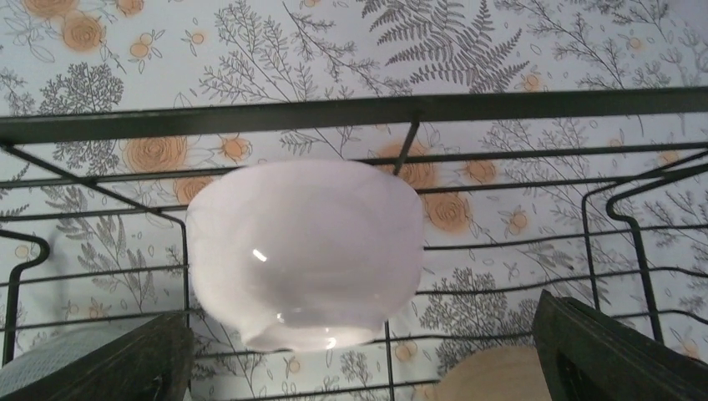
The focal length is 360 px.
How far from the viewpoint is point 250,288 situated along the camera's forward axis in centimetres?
12.3

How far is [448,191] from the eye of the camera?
0.830 feet

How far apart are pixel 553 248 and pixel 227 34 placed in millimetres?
282

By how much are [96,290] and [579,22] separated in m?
0.402

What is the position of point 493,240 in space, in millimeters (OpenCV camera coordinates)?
(96, 25, 249)

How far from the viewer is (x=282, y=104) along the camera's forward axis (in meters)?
0.096

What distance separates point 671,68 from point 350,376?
337mm

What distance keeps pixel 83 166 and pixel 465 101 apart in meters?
0.258

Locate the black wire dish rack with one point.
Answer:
[334, 111]

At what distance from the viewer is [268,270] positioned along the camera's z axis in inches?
4.82

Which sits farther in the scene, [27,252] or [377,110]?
[27,252]

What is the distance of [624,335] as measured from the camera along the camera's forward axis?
0.068m

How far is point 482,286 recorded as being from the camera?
243mm

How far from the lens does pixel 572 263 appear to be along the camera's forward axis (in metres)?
0.249

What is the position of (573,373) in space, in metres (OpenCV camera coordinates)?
(0.051, 0.039, 0.083)

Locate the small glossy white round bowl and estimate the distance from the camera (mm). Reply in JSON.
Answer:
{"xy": [305, 251], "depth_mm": 124}

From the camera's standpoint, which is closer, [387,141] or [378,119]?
[378,119]

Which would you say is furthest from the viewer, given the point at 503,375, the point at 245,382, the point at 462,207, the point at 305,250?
the point at 462,207

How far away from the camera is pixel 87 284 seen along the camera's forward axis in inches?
9.03
